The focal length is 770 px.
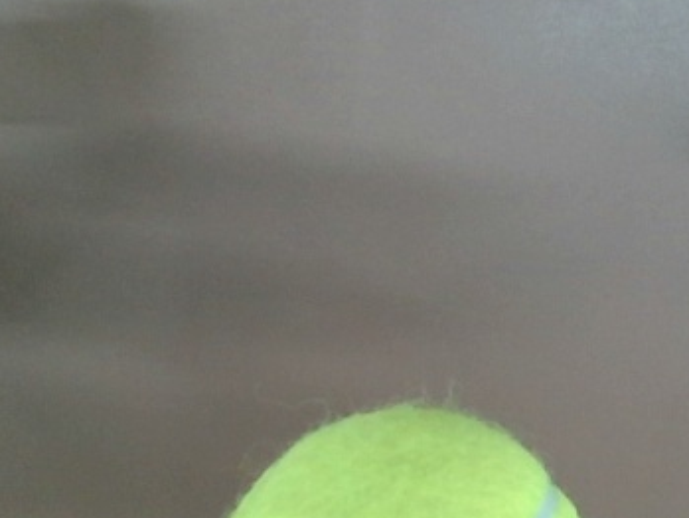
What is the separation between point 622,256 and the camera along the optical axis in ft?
1.934

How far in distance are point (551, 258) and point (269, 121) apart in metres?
0.252

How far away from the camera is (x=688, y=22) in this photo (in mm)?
543

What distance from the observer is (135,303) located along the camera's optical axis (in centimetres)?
69.2

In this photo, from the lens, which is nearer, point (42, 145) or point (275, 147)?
point (275, 147)

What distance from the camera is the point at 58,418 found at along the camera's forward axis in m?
0.735

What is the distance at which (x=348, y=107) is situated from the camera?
2.014ft

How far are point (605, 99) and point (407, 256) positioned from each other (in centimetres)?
19.9

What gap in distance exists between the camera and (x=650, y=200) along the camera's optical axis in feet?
1.889

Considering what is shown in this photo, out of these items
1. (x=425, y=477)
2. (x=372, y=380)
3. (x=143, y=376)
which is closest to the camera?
(x=425, y=477)

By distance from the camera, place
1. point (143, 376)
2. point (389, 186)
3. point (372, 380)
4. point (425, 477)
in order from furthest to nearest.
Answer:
1. point (143, 376)
2. point (372, 380)
3. point (389, 186)
4. point (425, 477)

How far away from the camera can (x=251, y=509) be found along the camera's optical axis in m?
0.124

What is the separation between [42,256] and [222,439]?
221mm

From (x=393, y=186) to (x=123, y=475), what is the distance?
0.372 meters

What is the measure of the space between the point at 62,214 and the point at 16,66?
123 millimetres

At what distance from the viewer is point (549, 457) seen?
64.0 centimetres

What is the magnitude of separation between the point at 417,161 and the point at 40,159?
1.037 ft

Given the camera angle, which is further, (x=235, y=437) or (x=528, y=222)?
(x=235, y=437)

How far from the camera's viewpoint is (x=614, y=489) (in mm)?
633

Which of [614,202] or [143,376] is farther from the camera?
[143,376]

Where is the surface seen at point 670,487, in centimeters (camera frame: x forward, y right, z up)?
(62.2, 28.1, -19.8)

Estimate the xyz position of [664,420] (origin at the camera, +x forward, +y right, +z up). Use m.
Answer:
(0.611, 0.270, -0.136)

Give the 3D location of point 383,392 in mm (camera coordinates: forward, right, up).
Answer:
(661, 35, -115)
